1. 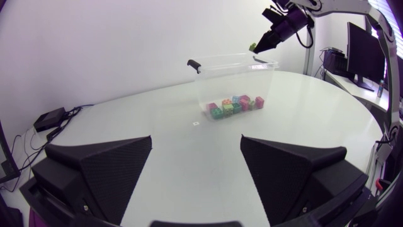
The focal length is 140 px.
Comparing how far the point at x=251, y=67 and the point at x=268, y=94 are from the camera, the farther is the point at x=268, y=94.
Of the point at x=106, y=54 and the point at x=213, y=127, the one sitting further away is the point at x=106, y=54.
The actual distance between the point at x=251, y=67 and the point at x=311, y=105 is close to 394 mm.
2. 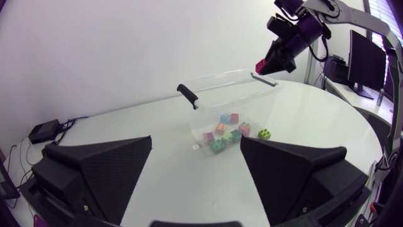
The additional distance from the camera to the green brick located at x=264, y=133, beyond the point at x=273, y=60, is 143 mm.
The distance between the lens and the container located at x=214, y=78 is 465 mm.
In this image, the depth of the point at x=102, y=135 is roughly 481 mm.
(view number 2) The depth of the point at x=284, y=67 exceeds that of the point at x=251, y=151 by 159 mm.
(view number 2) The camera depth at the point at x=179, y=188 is 300 mm.
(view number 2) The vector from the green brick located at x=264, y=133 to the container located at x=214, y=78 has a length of 249 mm.
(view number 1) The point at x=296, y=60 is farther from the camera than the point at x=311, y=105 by 587 mm.
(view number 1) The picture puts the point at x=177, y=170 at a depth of 302 mm.
